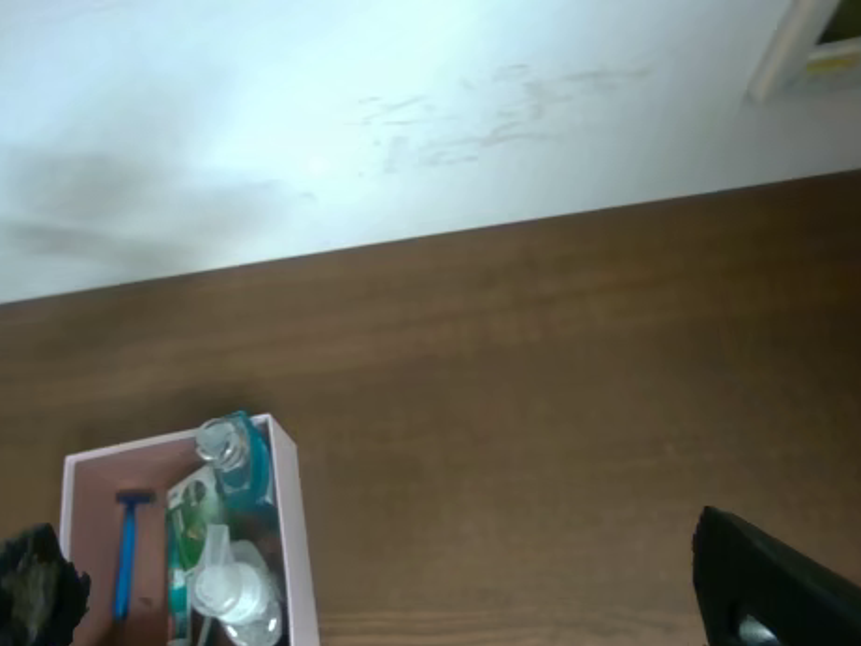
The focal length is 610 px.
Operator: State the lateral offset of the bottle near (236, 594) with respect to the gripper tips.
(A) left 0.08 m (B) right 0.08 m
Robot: A
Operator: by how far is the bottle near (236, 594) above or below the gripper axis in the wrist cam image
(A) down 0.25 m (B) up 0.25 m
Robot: A
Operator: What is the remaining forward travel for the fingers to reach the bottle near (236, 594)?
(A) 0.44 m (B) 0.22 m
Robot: B
